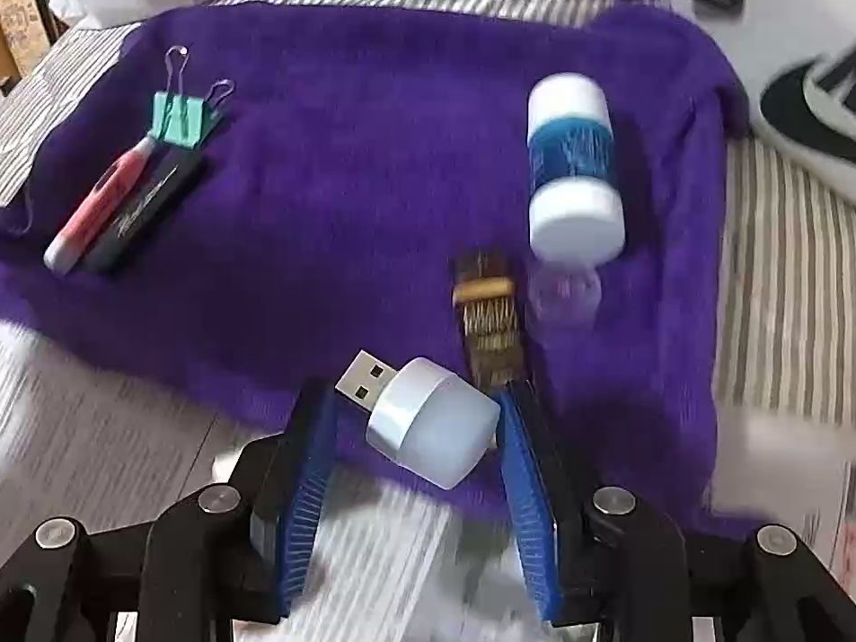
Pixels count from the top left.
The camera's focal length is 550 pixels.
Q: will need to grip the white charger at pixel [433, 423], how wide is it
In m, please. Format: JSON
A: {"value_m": 0.023}
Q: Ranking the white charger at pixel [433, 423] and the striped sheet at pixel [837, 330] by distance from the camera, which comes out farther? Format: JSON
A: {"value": "striped sheet"}
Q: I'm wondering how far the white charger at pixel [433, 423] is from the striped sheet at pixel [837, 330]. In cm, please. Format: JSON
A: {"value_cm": 18.7}
